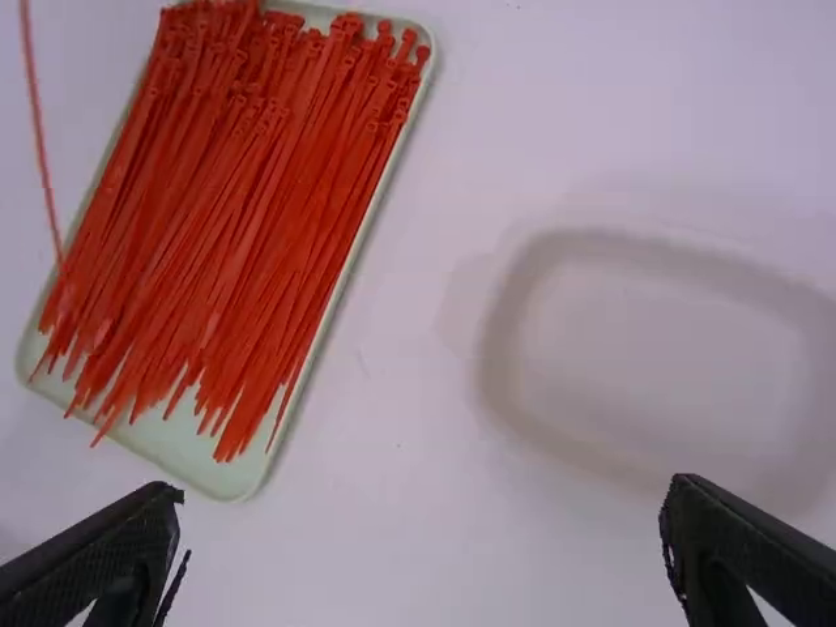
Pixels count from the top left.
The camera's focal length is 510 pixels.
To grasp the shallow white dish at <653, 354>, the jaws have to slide right.
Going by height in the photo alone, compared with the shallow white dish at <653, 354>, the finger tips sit lower.
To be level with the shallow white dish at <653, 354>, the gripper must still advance 19.0cm.
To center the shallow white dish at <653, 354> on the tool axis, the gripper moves 13.5cm right and 7.6cm down.
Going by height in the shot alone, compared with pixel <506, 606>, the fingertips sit higher.
